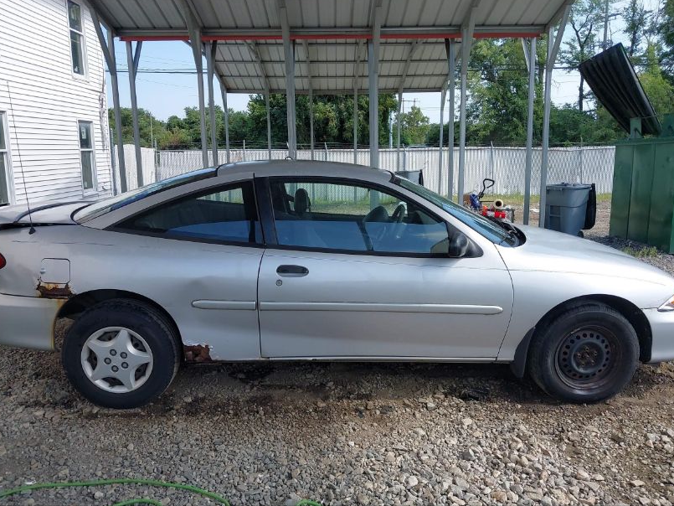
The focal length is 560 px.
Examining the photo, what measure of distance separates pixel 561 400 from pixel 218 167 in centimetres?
304

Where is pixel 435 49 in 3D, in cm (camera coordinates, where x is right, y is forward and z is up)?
(225, 1287, 463)

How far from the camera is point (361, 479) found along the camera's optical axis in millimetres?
3040

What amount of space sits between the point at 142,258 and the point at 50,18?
1366cm

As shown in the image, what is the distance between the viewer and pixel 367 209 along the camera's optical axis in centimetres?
399

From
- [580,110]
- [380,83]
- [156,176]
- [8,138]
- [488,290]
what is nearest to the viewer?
[488,290]

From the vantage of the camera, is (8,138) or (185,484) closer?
(185,484)

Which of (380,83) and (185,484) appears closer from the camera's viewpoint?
(185,484)

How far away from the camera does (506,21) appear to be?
9298mm

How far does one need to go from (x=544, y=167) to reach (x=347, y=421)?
725 cm

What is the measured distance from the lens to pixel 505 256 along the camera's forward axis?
376cm

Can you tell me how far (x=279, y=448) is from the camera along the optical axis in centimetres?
335

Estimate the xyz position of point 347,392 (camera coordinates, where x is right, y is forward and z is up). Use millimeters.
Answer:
(79, 4070, -1006)

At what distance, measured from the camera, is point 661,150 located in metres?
9.18

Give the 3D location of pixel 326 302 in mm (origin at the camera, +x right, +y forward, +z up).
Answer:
(-65, 3669, -318)

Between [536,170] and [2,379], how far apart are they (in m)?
22.0

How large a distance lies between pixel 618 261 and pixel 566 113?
129ft

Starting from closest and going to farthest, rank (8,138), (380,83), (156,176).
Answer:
(8,138) → (380,83) → (156,176)

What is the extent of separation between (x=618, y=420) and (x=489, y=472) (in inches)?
45.0

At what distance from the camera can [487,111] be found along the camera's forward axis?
128 ft

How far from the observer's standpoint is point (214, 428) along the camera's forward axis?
358cm

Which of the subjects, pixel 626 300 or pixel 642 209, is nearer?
pixel 626 300

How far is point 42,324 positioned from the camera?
12.2 feet
